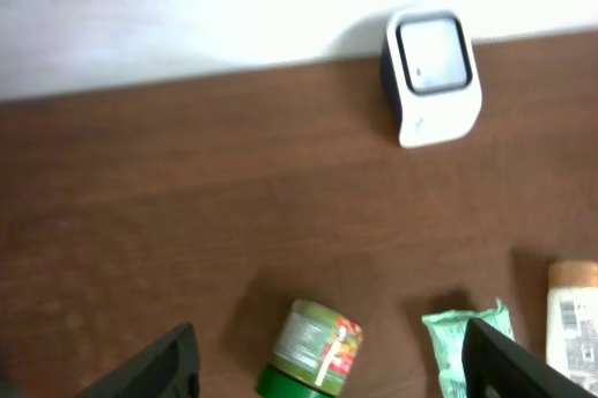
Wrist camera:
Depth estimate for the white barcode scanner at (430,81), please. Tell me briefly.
Maybe 389 mm.
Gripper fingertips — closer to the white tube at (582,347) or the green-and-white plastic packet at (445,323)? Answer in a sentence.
Closest is the green-and-white plastic packet.
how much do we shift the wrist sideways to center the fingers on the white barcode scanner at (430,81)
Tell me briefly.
101 mm right.
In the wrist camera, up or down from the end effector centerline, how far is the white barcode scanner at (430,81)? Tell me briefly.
Estimate: 20 mm up.
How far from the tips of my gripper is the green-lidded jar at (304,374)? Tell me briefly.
Estimated at 217 mm.
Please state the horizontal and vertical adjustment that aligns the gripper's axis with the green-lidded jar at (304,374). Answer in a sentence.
To center the green-lidded jar at (304,374) on the tool axis, the gripper moves 21 mm left and 170 mm down.
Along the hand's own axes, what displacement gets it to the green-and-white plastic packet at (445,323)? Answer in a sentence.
Move 102 mm right, 170 mm down and 189 mm forward.
